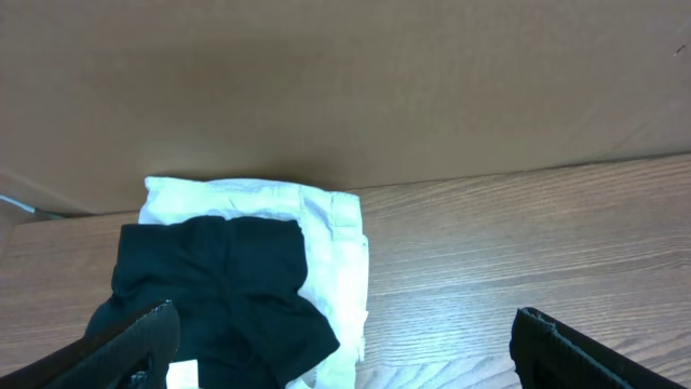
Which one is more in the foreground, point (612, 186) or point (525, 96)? point (525, 96)
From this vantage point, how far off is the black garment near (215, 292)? approximately 36.5 cm
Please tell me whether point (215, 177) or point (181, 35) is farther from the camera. point (215, 177)
